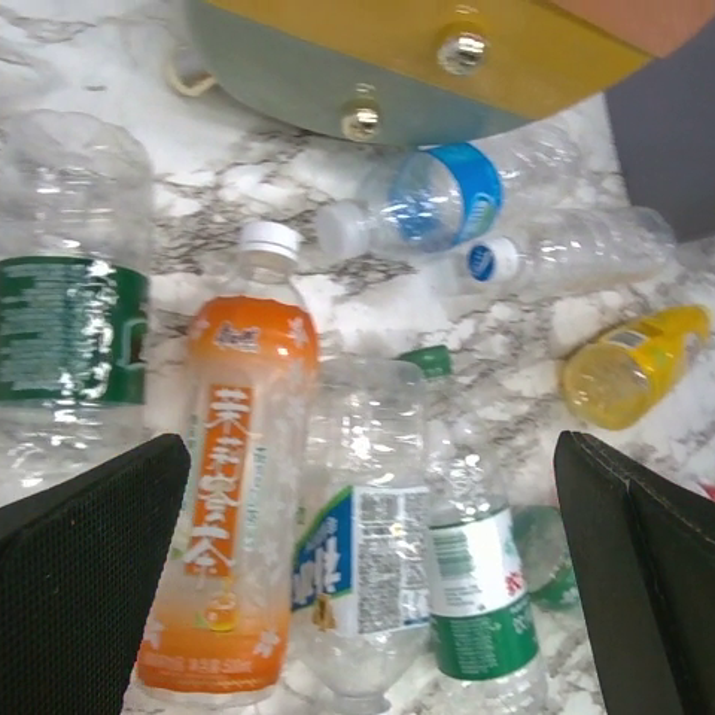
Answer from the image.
Width across the yellow bottle at column 629, row 365, please. Answer in meters. A rough figure will do. Reply in plain English.
Best guess: 0.06 m.
Of the green label at column 67, row 323 and the yellow bottle at column 629, row 365, which lies nearer to the camera? Reply in plain English.
The green label is closest.
